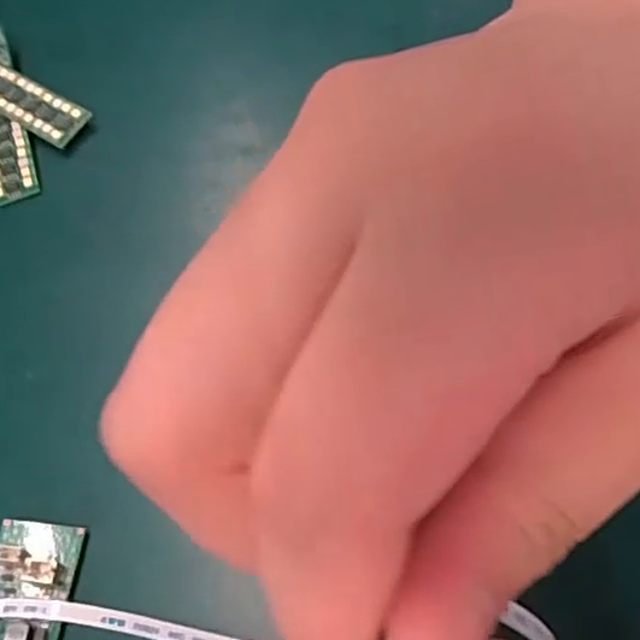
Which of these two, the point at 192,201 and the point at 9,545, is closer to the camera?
the point at 9,545

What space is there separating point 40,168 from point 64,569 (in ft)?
0.477

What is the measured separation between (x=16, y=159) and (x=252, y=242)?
21.8cm

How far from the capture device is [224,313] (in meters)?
0.083

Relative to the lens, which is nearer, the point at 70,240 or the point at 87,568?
the point at 87,568

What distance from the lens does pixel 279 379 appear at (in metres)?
0.081

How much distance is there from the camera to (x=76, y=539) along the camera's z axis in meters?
0.201

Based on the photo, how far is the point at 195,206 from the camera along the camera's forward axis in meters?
0.255

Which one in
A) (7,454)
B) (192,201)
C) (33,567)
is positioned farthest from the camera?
(192,201)

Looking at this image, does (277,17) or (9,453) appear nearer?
(9,453)

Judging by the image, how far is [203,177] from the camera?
0.849 feet

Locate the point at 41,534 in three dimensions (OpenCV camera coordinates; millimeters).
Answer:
(-74, 57, 201)

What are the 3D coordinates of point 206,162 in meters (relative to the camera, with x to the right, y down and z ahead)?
(-0.039, -0.054, 0.260)

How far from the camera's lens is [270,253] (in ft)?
0.272

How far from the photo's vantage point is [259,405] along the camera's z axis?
0.081 metres

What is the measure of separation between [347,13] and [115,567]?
494 mm

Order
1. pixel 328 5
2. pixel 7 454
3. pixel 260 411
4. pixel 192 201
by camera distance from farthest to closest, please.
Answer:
pixel 328 5, pixel 192 201, pixel 7 454, pixel 260 411

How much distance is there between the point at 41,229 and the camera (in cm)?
26.0

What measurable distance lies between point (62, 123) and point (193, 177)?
0.186 ft

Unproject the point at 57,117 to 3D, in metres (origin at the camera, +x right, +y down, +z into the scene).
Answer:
(-0.095, -0.073, 0.276)

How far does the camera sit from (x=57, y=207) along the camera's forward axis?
26.5cm

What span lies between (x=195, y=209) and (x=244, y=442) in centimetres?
18.4
